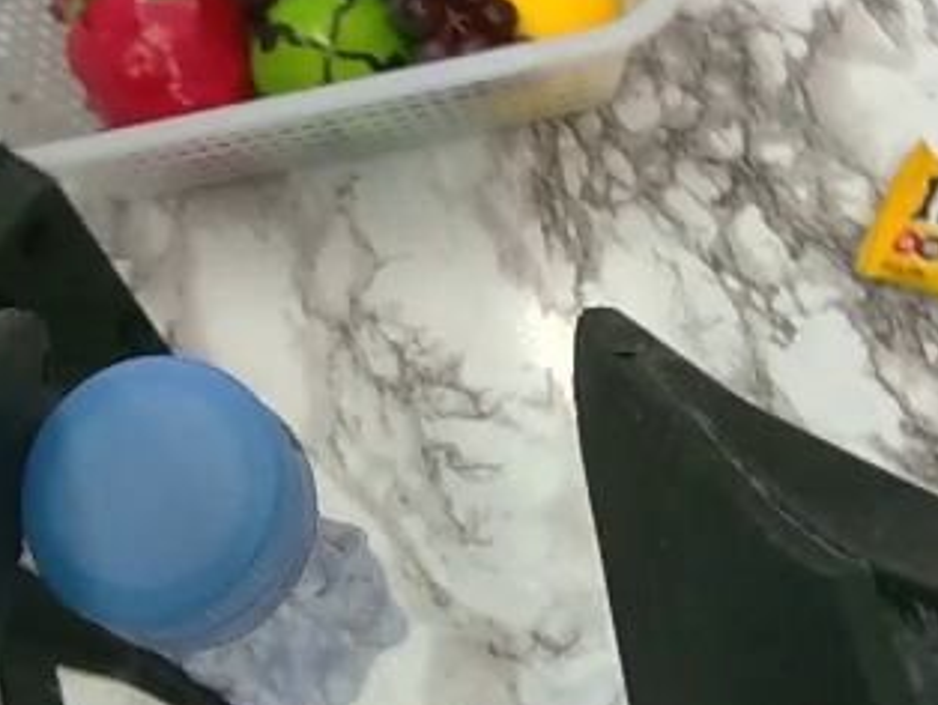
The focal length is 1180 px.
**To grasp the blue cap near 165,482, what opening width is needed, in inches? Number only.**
1.3

